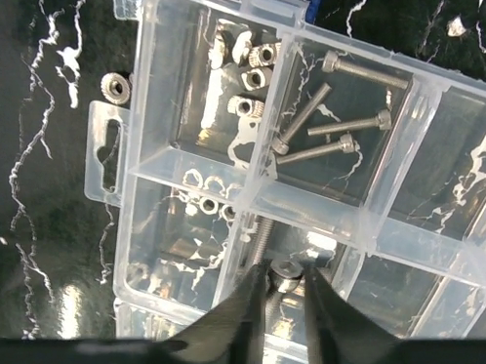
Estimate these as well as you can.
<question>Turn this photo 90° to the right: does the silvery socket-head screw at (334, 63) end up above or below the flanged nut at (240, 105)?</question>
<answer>below</answer>
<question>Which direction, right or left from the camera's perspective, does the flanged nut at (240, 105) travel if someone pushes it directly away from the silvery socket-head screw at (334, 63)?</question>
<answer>left</answer>
